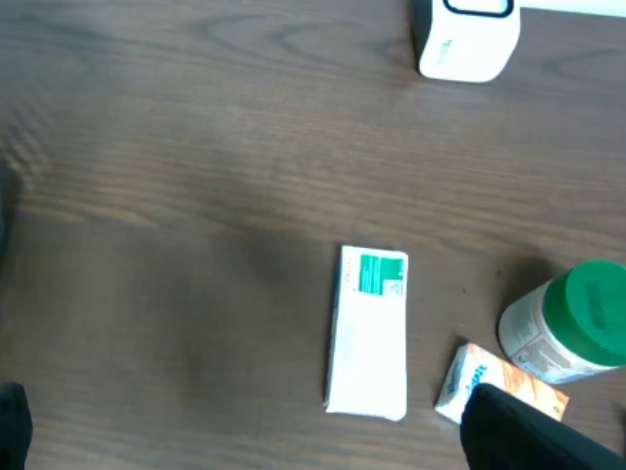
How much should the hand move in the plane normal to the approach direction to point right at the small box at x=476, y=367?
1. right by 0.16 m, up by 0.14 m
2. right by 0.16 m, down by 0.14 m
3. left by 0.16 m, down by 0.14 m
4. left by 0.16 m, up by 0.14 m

2

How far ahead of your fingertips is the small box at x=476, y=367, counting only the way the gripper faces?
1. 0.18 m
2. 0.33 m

1

